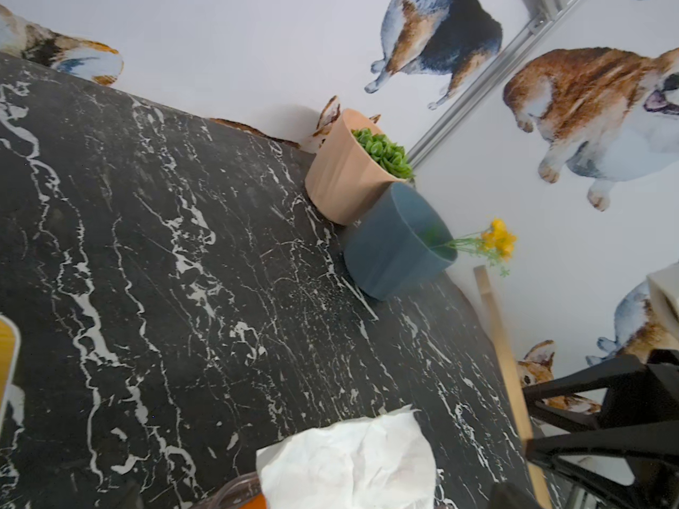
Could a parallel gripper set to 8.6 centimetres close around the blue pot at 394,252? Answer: No.
